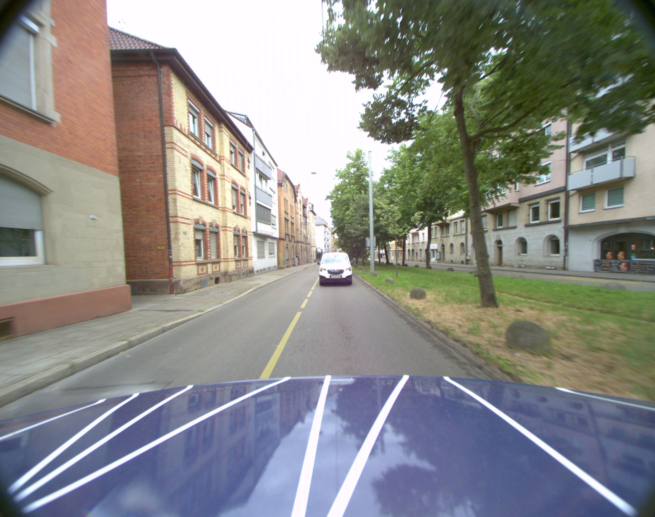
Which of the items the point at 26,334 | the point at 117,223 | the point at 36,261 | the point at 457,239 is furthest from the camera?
the point at 457,239

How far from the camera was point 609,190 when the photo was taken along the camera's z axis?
50.7ft

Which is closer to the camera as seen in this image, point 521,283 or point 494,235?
point 521,283

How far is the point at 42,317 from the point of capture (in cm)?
501

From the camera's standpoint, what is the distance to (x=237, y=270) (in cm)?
1557

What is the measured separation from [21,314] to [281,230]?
2570cm

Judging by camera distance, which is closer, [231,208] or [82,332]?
[82,332]

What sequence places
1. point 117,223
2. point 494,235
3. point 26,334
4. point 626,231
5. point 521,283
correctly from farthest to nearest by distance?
point 494,235, point 626,231, point 521,283, point 117,223, point 26,334

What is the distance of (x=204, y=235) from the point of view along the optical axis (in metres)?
12.1

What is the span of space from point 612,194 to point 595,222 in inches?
76.8

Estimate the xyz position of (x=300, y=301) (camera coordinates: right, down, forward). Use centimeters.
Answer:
(-106, 154, 868)

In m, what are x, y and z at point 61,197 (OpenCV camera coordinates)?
(-6.38, -1.51, 5.48)

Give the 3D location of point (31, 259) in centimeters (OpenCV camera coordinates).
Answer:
(-667, -3, 517)

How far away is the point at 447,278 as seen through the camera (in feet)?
40.0

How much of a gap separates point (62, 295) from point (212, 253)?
7877 millimetres

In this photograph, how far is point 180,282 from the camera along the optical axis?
33.1 feet

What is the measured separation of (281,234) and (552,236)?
27.2 meters

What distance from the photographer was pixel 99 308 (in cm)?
622

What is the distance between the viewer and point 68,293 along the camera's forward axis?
5.61m

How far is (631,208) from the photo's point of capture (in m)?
14.2

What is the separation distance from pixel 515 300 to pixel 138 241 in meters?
14.2

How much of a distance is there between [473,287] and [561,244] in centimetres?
1612

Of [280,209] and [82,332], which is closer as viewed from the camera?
[82,332]
